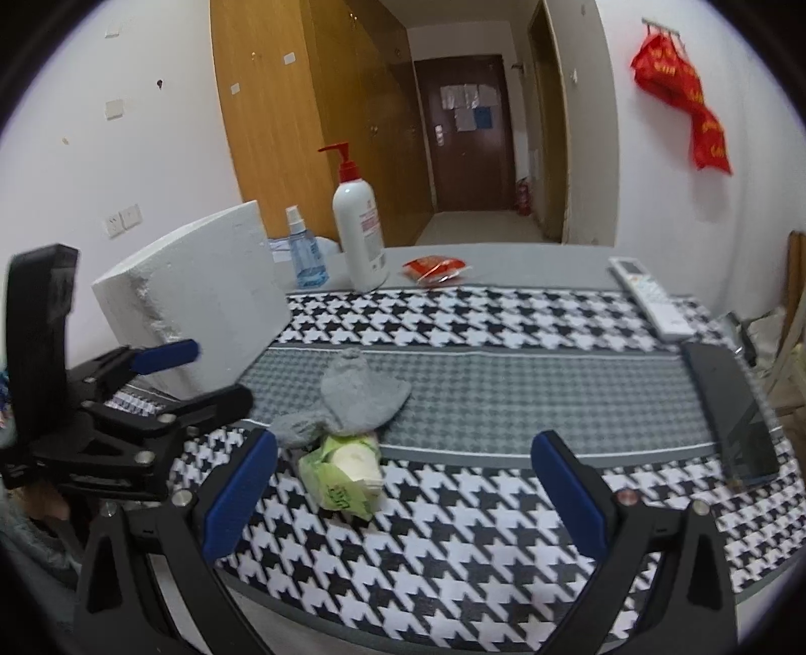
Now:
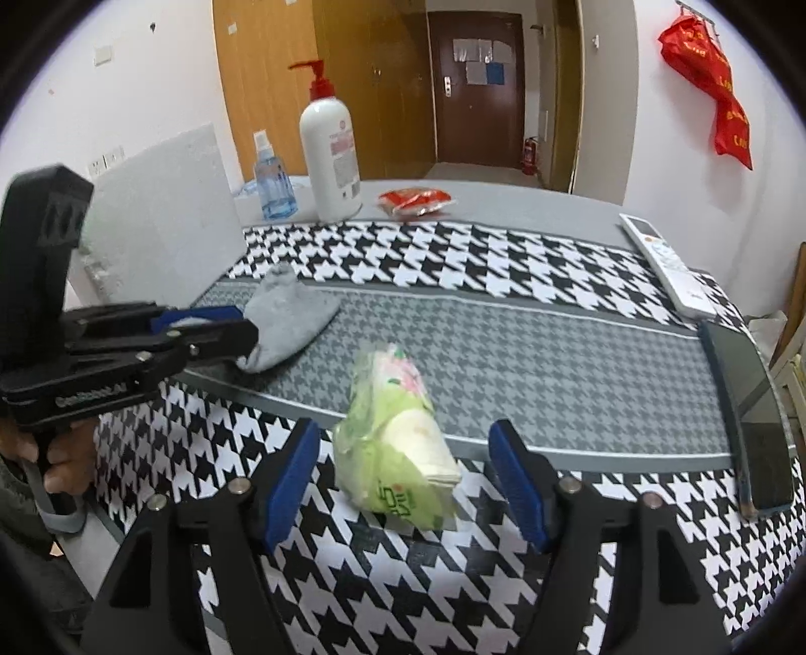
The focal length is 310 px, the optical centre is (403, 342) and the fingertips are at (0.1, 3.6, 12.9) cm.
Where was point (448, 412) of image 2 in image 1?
[488, 438]
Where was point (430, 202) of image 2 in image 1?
[449, 270]
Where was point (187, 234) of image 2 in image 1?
[240, 302]
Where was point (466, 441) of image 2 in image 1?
[504, 456]
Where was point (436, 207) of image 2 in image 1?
[454, 274]
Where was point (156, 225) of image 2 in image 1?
[217, 297]
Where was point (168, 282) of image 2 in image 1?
[228, 346]
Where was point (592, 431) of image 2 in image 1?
[594, 440]
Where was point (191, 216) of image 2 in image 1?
[246, 289]
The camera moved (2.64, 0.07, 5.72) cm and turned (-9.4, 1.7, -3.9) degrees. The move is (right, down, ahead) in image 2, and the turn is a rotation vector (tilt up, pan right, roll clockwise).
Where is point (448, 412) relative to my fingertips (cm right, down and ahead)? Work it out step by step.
In image 1: (488, 438)
Lens distortion: too large to triangulate
Estimated depth ≈ 15.2 cm
Right of the camera = (x − centre x) × depth ÷ focal length = (448 − 403) × 15.2 ÷ 310 = 2.2 cm
Down from the camera = (y − centre y) × depth ÷ focal length = (412 − 342) × 15.2 ÷ 310 = 3.4 cm
From the fingertips = (right, down, depth) − fingertips = (2.2, 3.4, 15.2) − (0.1, 3.6, 12.9) = (2.1, -0.2, 2.3) cm
Between the fingers? no
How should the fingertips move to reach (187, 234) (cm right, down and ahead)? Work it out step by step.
In image 1: (240, 302)
Lens distortion: too large to triangulate
Estimated depth ≈ 22.1 cm
Right of the camera ≈ -20.0 cm
Down from the camera ≈ -10.0 cm
From the fingertips = (right, down, depth) − fingertips = (-20.0, -10.0, 22.1) − (0.1, 3.6, 12.9) = (-20.1, -13.6, 9.2) cm
Between the fingers? no
